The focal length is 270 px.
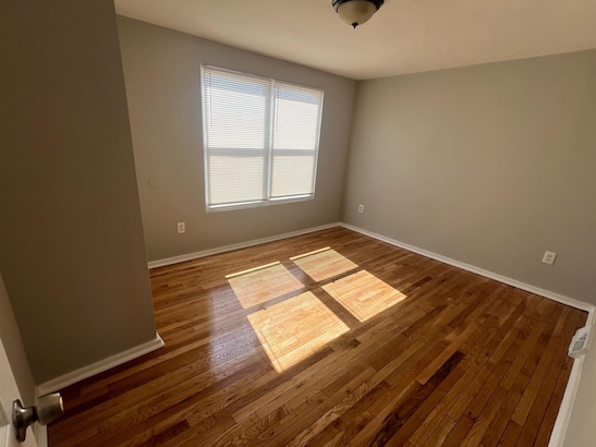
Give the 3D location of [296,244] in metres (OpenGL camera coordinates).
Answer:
(-0.03, -0.30, -3.62)

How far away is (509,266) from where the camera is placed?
9.70 ft

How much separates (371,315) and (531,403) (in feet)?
3.33

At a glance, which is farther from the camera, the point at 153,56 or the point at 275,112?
the point at 275,112

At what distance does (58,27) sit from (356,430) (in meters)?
2.24

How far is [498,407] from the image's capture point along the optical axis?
4.98 ft

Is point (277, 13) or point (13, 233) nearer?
point (13, 233)

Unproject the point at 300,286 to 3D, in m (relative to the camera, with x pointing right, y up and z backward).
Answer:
(0.01, -0.62, -2.59)

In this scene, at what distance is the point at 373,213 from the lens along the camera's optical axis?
410cm

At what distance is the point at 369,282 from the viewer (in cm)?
275

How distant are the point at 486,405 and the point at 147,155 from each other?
3109 mm

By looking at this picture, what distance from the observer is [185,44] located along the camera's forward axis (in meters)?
2.46

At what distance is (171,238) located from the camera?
2820 mm

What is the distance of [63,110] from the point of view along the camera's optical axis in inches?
45.3

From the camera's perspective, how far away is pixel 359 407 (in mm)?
1428

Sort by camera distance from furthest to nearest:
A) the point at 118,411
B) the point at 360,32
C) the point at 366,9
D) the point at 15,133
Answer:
the point at 360,32, the point at 366,9, the point at 118,411, the point at 15,133

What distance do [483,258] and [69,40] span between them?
3824mm

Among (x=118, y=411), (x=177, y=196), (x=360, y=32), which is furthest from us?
(x=177, y=196)

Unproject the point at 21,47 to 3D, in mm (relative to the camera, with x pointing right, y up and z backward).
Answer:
(-1090, 688, -1033)

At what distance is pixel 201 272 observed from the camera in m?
2.71

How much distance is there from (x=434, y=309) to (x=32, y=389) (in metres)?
2.76

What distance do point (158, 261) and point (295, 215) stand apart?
192 centimetres

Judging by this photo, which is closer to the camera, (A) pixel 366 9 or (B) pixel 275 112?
(A) pixel 366 9
